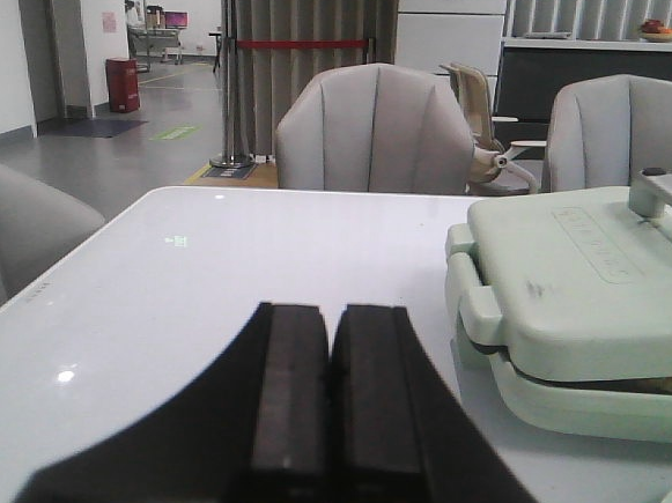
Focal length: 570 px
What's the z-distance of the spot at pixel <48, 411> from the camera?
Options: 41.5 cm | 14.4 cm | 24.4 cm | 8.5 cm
41.5 cm
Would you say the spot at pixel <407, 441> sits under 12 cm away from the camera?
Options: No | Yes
Yes
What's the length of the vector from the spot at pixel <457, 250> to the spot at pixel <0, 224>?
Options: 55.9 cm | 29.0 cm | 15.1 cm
55.9 cm
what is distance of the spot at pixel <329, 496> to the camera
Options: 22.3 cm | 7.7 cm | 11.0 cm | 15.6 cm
7.7 cm
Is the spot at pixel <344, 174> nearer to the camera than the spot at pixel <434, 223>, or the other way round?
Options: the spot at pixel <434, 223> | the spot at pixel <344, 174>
the spot at pixel <434, 223>
